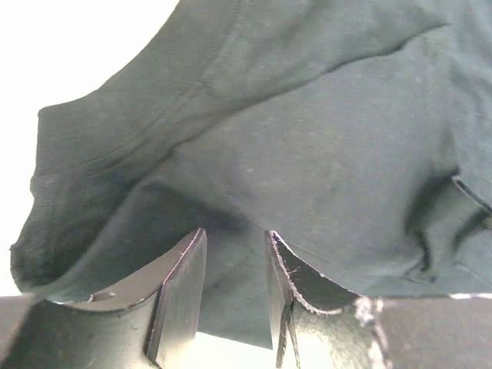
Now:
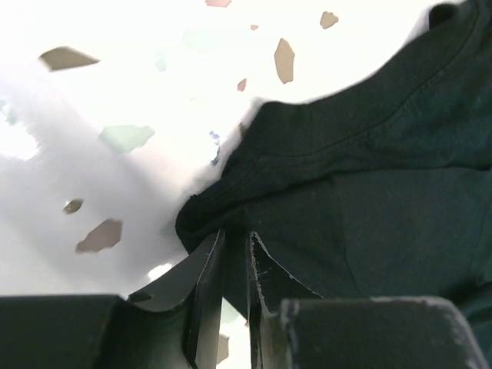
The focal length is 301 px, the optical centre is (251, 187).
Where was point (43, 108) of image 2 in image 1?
out of view
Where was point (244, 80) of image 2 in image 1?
out of view
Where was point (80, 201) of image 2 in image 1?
out of view
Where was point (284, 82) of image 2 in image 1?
out of view
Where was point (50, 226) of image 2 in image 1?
out of view
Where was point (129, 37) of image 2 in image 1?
out of view
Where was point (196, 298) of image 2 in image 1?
on the gripper
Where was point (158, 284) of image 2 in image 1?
on the gripper
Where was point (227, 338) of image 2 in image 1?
out of view
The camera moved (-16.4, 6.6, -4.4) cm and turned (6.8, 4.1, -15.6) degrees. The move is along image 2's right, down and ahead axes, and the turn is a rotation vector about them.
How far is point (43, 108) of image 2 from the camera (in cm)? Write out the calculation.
Same point in image 1: out of view, so can't triangulate
Depth by eye ≈ 11.2 cm
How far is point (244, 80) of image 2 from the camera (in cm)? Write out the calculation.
Same point in image 1: out of view, so can't triangulate
Depth by eye ≈ 14.2 cm
